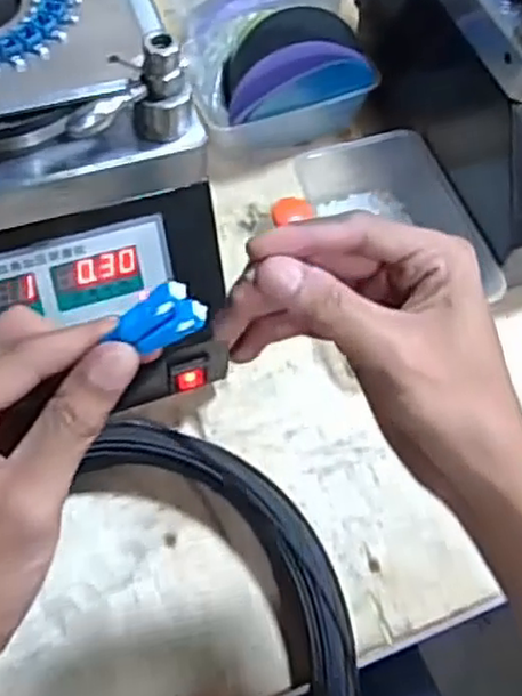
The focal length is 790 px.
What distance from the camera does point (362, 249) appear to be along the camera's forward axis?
32.0 cm

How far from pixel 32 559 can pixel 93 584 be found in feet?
0.967

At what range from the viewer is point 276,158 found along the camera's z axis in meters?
0.721

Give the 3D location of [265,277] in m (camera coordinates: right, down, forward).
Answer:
(0.002, -0.029, 0.313)

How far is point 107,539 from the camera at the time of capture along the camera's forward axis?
0.588 metres

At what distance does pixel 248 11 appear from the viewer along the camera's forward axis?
0.655 m

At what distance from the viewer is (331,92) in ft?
2.154

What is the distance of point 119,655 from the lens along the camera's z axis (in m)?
0.560

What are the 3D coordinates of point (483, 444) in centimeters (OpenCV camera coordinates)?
(8.7, 3.4, 32.4)

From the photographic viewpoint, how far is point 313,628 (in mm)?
553

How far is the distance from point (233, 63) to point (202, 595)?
1.370ft

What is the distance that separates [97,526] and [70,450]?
310 mm

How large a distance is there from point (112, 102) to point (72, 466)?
0.197m

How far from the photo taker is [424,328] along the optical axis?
31.3 cm

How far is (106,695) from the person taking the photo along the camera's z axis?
0.552 metres

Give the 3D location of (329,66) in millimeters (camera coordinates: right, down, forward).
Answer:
(57, -231, 614)
